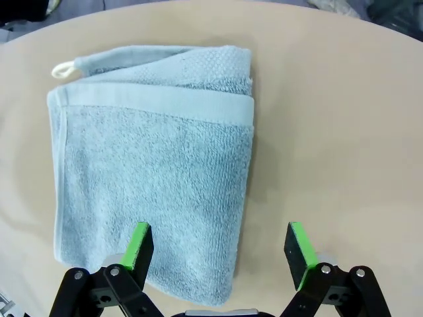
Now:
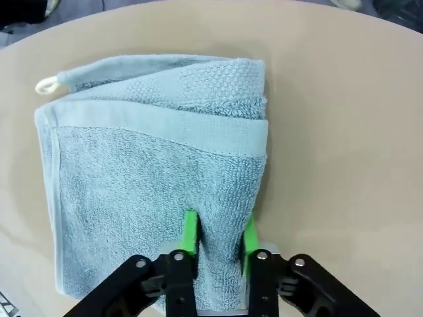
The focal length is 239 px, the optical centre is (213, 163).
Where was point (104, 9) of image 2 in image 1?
[104, 8]
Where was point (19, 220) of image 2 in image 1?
[21, 204]
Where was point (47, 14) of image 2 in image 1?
[48, 13]
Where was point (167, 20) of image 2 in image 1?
[173, 17]
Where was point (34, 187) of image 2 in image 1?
[39, 168]
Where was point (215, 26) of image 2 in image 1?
[213, 22]
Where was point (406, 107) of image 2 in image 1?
[379, 92]
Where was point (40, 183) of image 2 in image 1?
[46, 164]
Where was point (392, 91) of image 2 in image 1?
[366, 78]
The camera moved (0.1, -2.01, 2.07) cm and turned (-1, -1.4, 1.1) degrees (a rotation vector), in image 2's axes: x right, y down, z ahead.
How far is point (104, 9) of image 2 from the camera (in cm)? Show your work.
Same point in image 1: (104, 8)
Lens distortion: too large to triangulate
Depth by eye ≈ 102.8 cm
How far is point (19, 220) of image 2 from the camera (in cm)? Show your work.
Same point in image 1: (21, 204)
Lens distortion: too large to triangulate
Depth by eye ≈ 24.5 cm
